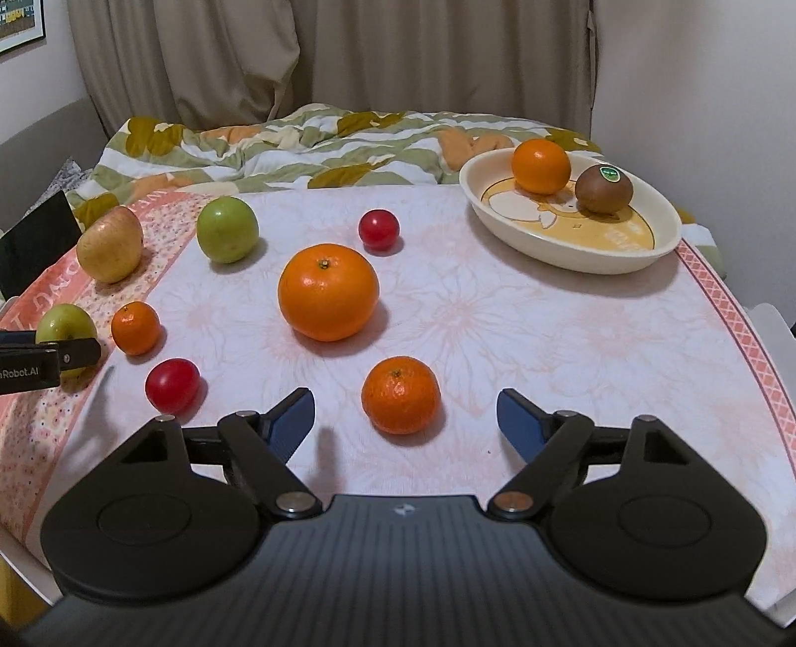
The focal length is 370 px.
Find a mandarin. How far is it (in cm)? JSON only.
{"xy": [540, 162], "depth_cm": 30.6}
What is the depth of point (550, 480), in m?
0.063
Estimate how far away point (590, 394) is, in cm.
17.8
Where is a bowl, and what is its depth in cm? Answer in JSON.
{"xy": [615, 234], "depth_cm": 28.1}
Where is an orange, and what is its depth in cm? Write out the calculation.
Pixel: (327, 290)
Edge pixels: (306, 336), (350, 247)
Span in pixels = sqrt((350 - 306)^2 + (336 - 247)^2) = 99 px
Actual span ≈ 5.5 cm
Depth = focal length * actual span / span in pixels = 370 * 5.5 / 99 = 20.6 cm
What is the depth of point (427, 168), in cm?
77.5
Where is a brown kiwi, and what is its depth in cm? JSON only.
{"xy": [603, 189], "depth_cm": 28.1}
